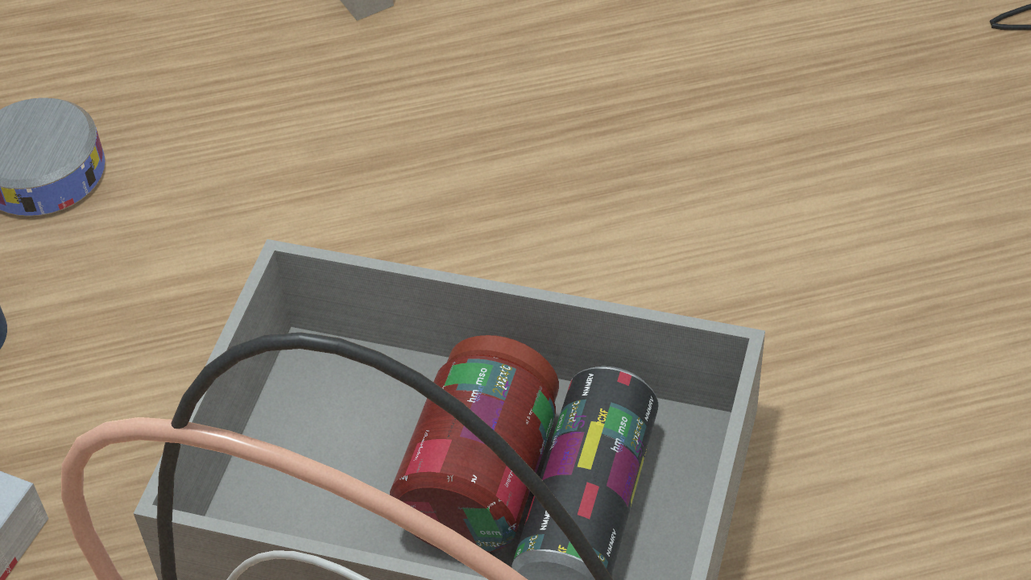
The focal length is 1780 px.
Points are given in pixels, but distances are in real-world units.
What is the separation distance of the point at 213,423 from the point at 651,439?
0.25m

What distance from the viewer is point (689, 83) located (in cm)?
124.3

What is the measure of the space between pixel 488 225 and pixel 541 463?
0.639ft

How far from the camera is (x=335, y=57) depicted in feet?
4.19

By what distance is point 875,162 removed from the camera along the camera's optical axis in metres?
1.19

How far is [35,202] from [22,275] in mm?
52

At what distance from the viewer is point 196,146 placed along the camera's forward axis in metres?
1.22

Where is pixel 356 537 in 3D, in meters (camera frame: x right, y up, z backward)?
(-0.090, -0.140, -1.009)

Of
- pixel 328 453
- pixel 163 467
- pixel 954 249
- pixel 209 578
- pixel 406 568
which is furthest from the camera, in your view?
pixel 954 249

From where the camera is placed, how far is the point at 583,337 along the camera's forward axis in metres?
1.04

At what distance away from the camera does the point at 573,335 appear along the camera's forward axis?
1.04 metres

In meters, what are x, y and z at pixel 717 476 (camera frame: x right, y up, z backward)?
(0.106, -0.098, -0.940)

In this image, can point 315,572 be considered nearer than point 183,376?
Yes

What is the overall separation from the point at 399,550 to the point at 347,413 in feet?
0.34

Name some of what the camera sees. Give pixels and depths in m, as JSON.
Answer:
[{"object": "jar", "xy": [460, 461], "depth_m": 0.950}]

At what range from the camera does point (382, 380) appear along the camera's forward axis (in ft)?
3.55

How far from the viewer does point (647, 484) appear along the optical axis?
1.02m

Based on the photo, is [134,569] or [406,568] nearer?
[406,568]
